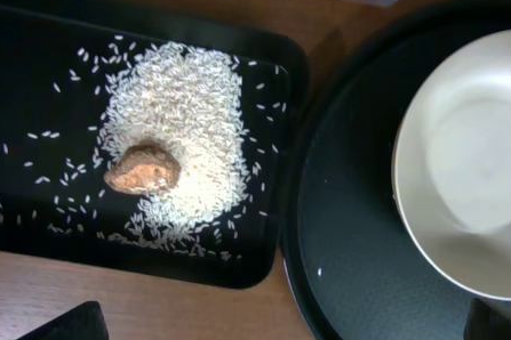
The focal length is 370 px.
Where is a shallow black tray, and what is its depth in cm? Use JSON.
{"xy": [20, 27], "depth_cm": 28.5}
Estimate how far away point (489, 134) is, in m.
0.322
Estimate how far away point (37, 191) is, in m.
0.291
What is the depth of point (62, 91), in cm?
28.9
